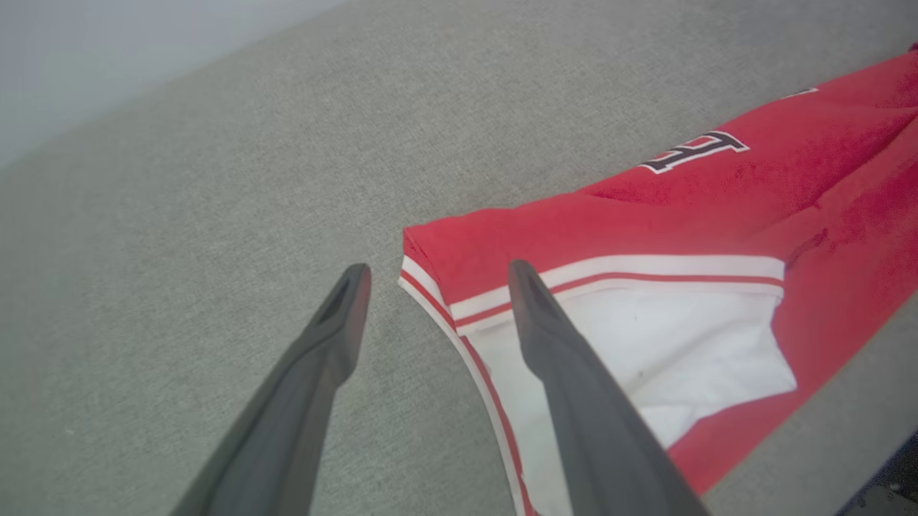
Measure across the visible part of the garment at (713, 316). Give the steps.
Actual size ~ 16.5 cm
Opposite edges: (655, 156), (759, 443)
Size in pixels = sqrt((759 - 655)**2 + (443 - 156)**2) = 305 px
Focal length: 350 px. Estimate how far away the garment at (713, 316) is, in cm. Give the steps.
Distance = focal length * actual size / size in pixels = 350 * 16.5 / 305 = 18.9 cm
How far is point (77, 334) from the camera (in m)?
0.198
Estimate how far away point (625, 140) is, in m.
0.230
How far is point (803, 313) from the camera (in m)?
0.179
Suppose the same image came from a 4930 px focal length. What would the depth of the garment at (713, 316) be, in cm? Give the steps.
Distance = focal length * actual size / size in pixels = 4930 * 16.5 / 305 = 266.7 cm
